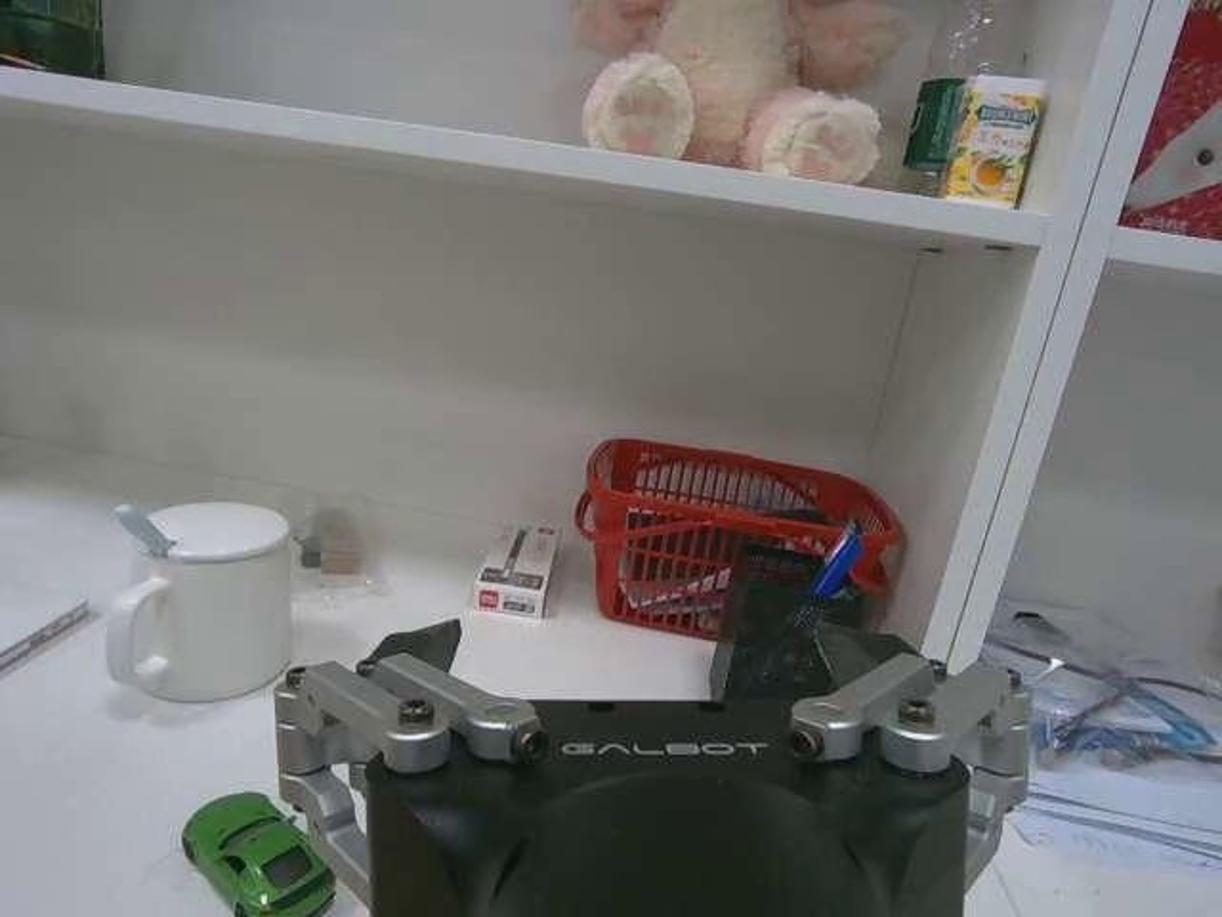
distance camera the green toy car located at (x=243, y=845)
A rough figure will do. 32 centimeters
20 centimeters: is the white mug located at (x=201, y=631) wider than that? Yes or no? no
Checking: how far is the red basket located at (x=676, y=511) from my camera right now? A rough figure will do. 55 centimeters
